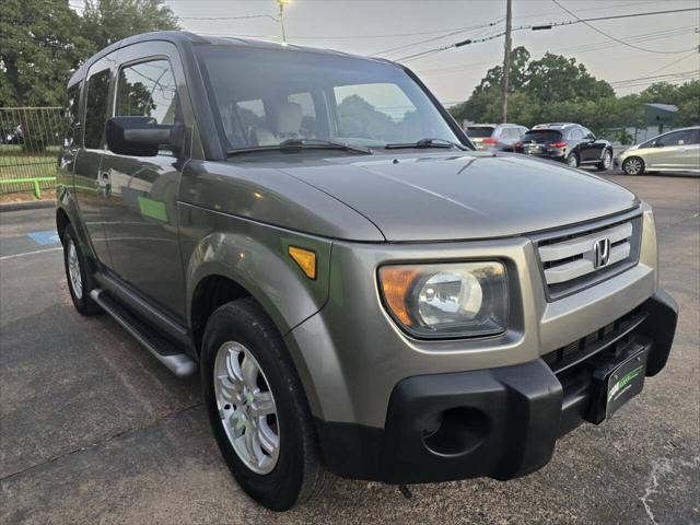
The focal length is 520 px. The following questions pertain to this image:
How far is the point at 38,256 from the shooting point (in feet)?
22.2

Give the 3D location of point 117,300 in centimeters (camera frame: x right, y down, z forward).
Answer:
(-157, 25, 352)

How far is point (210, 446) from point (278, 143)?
4.82ft

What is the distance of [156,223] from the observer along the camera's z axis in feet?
8.49

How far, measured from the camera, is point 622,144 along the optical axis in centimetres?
4391

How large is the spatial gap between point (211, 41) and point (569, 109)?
6270 cm

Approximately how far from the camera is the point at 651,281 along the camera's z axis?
2.19 meters

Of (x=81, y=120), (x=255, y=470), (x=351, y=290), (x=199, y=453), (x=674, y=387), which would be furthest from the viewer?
(x=81, y=120)

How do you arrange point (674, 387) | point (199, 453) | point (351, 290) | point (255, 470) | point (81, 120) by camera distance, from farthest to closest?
point (81, 120) → point (674, 387) → point (199, 453) → point (255, 470) → point (351, 290)

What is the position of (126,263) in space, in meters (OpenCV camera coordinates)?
(-1.34, 0.00, 3.13)

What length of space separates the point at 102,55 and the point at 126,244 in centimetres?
149

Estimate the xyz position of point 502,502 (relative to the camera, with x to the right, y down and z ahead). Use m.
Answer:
(0.62, 0.97, 2.12)

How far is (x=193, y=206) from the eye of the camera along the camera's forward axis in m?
2.23

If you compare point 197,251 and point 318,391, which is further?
point 197,251

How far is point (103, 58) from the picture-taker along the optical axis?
3547 mm

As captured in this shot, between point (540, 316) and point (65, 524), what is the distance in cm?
192

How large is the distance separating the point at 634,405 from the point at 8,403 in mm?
3482

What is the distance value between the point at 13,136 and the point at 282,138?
12.0m

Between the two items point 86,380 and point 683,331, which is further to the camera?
point 683,331

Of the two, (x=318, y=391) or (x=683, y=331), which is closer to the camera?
(x=318, y=391)

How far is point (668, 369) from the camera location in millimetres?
3283

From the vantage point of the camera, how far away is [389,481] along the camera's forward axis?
5.36 ft

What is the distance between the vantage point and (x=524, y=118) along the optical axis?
62.7m
